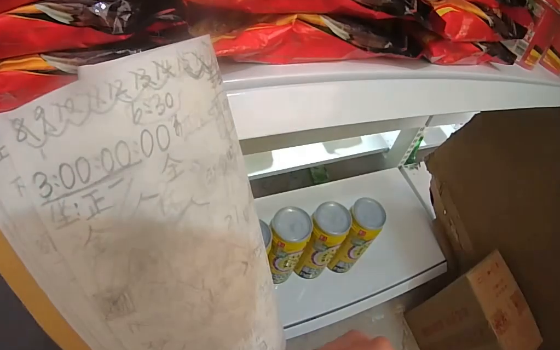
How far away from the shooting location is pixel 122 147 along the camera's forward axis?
89 mm

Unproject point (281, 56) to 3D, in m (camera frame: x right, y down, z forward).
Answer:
(0.003, -0.078, 0.212)

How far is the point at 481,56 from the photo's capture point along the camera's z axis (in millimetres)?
288

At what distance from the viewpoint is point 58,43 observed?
144 mm

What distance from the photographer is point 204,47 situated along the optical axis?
4.37 inches

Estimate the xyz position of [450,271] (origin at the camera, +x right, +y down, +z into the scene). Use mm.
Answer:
(503, 263, 850)

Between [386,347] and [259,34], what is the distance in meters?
0.183

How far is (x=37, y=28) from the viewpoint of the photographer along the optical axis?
0.131 metres

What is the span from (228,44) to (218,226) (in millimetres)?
112

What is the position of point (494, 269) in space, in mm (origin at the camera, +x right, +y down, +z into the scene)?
(514, 207, 647)

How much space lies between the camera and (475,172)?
2.479 feet

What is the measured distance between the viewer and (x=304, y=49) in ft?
0.699

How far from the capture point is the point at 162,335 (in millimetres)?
115

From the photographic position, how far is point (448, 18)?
0.214 m
